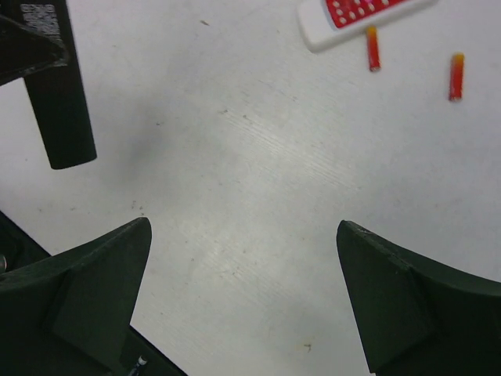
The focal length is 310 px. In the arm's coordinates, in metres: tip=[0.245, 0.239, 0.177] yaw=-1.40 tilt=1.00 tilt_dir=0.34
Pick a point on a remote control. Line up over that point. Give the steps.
Remote control: at (329, 23)
Spot straight below the gripper: (288, 223)
Gap right in the image: about 0.046 m
Gap up in the image: about 0.203 m
Image right, in the arm's axes = (cos(yaw), sin(yaw)) = (cos(-1.40), sin(-1.40)) = (0.170, -0.985)
Image up, in the arm's axes = (-sin(yaw), cos(yaw)) = (0.985, 0.170)
Move = gap right * image right + gap up * image up = 0.046 * (0.170, -0.985) + 0.203 * (0.985, 0.170) = (0.208, -0.011) m
Target = tip + move = (0.245, 0.239) + (0.208, -0.011) = (0.453, 0.228) m
Length of the move = sqrt(0.208^2 + (-0.011)^2) = 0.208 m
Lined up to begin with (within 0.02 m)? 0.208 >= 0.02, so no
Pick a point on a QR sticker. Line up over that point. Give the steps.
QR sticker: at (39, 16)
Spot straight below the gripper: (288, 223)
Gap right in the image: about -0.142 m
Gap up in the image: about 0.136 m
Image right, in the arm's axes = (cos(yaw), sin(yaw)) = (cos(-1.40), sin(-1.40)) = (0.170, -0.985)
Image up, in the arm's axes = (-sin(yaw), cos(yaw)) = (0.985, 0.170)
Move = gap right * image right + gap up * image up = -0.142 * (0.170, -0.985) + 0.136 * (0.985, 0.170) = (0.110, 0.163) m
Target = tip + move = (0.245, 0.239) + (0.110, 0.163) = (0.355, 0.402) m
Length of the move = sqrt(0.110^2 + 0.163^2) = 0.197 m
Lined up to begin with (within 0.02 m)? 0.197 >= 0.02, so no
